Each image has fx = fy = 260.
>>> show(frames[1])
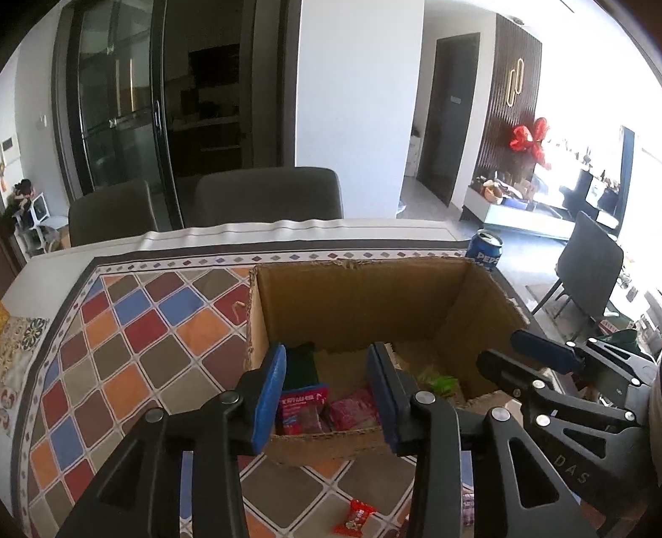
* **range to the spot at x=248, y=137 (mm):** 1347
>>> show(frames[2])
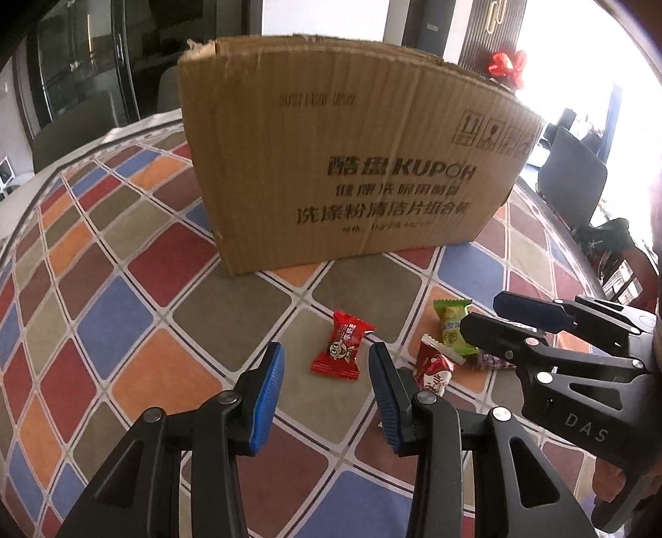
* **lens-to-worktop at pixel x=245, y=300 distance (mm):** 175
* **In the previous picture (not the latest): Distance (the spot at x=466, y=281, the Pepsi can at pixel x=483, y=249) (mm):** 167
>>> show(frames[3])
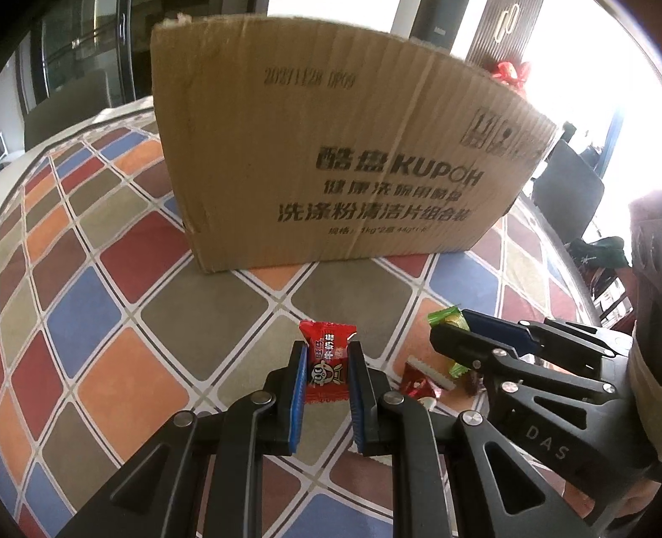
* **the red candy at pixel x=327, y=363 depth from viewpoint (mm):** 112
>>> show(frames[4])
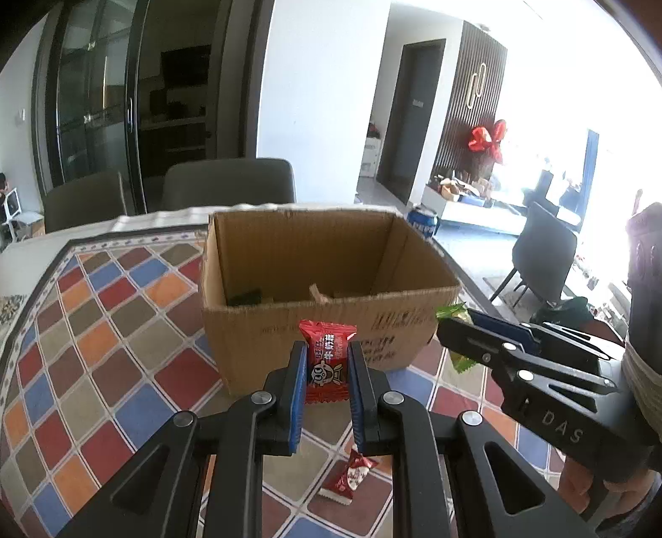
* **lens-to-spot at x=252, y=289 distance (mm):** 343
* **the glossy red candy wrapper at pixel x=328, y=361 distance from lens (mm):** 114
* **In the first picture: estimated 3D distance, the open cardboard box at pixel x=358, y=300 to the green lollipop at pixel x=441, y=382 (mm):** 146
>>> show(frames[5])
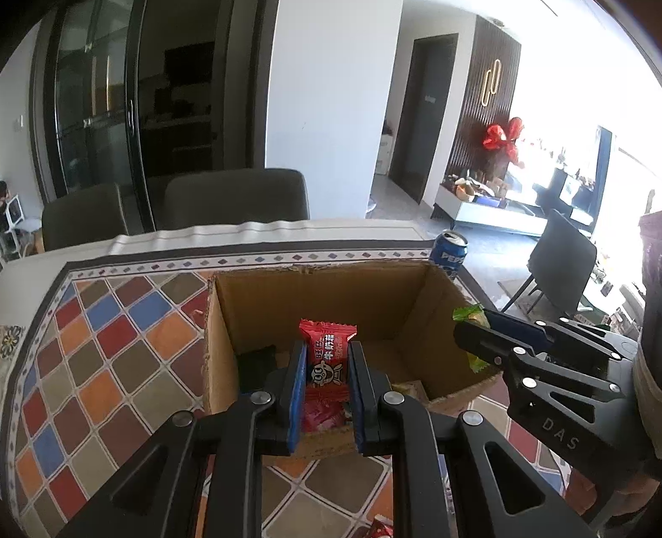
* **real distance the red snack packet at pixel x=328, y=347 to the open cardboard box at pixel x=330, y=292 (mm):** 146
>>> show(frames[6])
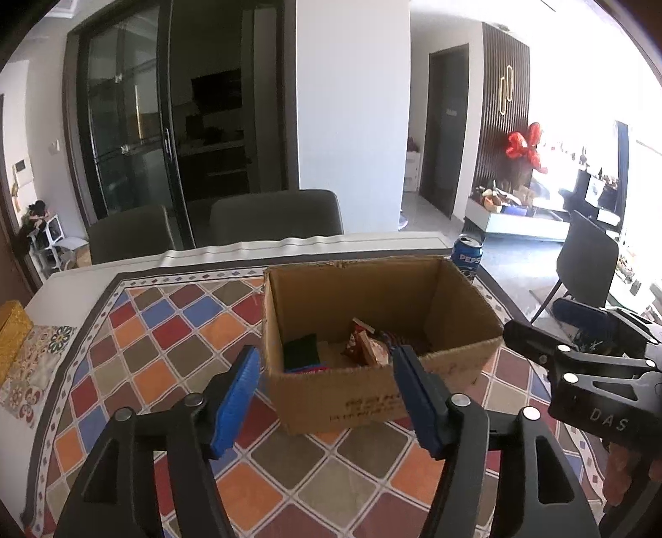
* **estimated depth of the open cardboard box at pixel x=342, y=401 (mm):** 217
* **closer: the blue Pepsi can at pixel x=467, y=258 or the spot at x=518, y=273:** blue Pepsi can at pixel x=467, y=258
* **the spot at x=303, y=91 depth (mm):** 1068
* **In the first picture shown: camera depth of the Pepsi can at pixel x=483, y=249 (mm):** 389
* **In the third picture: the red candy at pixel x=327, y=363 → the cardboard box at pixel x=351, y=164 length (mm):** 92
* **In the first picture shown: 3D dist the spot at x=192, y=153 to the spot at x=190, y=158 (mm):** 76
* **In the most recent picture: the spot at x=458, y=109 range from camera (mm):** 2315
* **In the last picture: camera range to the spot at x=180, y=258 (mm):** 619
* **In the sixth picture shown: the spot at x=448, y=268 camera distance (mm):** 317
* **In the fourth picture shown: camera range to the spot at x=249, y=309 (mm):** 168
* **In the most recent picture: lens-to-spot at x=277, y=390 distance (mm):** 189
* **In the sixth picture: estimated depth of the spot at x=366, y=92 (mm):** 1108
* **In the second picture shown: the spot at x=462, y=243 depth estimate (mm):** 236
